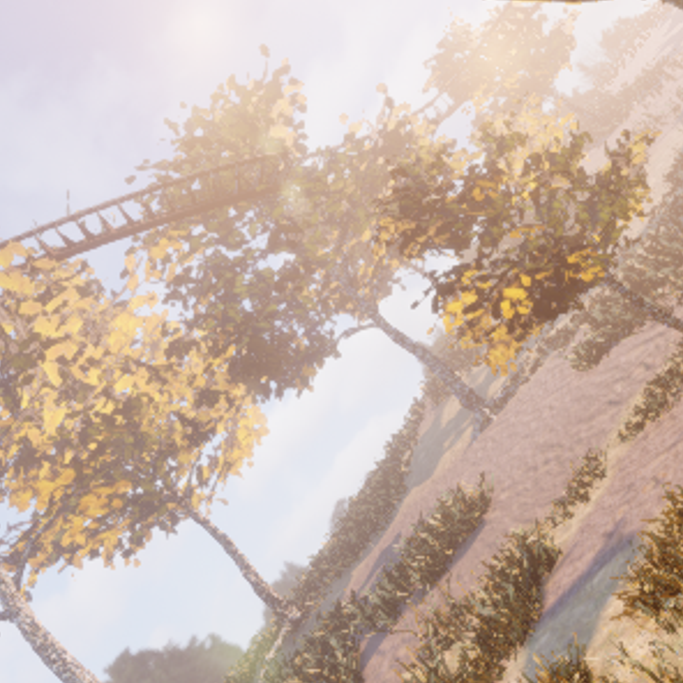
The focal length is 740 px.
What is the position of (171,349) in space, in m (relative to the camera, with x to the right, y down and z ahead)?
(-8.67, 0.29, 36.63)

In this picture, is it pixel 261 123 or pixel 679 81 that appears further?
pixel 679 81

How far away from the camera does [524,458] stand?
22388 mm

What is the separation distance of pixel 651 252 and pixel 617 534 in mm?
14814

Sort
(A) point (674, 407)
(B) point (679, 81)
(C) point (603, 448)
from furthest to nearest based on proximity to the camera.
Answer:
(B) point (679, 81), (C) point (603, 448), (A) point (674, 407)

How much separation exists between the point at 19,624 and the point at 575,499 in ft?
82.4

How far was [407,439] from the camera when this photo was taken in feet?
148

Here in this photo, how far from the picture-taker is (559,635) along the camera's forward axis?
11.2 meters

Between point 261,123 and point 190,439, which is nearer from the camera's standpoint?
point 261,123

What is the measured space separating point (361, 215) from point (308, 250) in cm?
344

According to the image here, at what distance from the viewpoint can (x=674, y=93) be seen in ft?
132

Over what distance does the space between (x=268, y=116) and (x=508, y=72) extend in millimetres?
19437

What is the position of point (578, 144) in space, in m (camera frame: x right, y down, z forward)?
(4.52, -3.90, 14.55)

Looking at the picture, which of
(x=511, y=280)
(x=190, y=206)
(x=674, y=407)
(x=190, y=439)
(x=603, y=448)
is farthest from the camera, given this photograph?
(x=190, y=439)

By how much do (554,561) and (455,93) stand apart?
3972 cm

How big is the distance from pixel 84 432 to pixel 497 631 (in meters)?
25.3

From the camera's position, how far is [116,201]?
27831mm

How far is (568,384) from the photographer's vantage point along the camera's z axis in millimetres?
24252

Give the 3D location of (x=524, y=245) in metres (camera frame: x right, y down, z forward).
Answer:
(3.31, -1.82, 13.83)

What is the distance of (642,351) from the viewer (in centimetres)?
2005

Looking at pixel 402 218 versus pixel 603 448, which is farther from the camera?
pixel 603 448

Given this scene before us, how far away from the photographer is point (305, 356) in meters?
37.5

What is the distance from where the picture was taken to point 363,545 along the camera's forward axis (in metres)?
36.2
